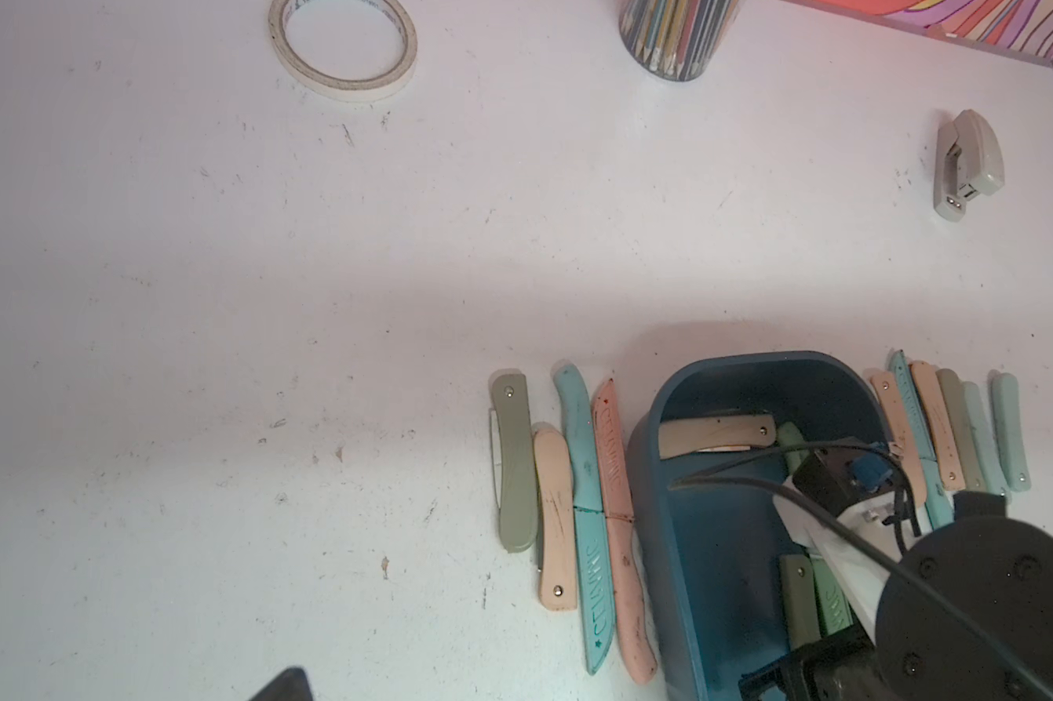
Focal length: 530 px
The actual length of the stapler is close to 88 mm.
